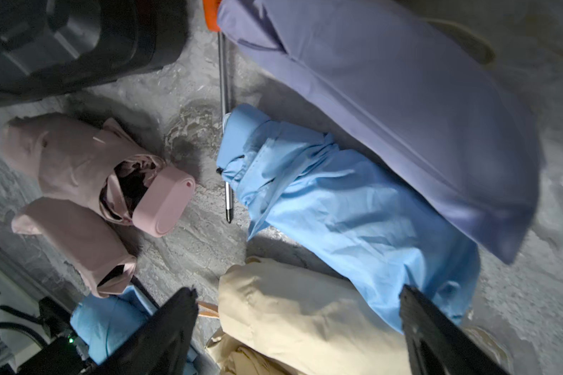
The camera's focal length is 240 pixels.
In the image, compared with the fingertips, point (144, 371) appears lower.
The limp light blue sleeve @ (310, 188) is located 5.7 cm from the end effector's fingertips.
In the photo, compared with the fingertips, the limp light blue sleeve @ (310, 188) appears higher.
